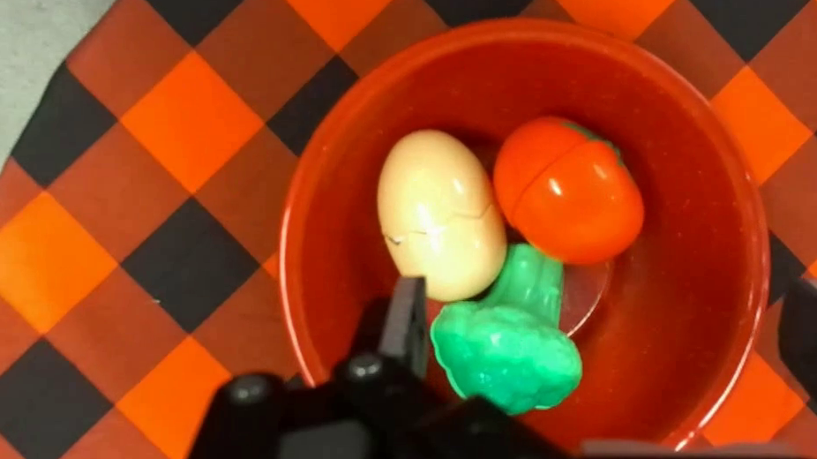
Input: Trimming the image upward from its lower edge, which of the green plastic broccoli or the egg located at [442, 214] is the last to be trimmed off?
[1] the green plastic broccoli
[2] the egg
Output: [2] the egg
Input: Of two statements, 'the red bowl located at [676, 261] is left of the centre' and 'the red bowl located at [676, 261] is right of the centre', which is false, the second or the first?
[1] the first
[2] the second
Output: [1] the first
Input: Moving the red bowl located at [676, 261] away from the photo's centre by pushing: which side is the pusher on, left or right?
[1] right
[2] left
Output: [2] left
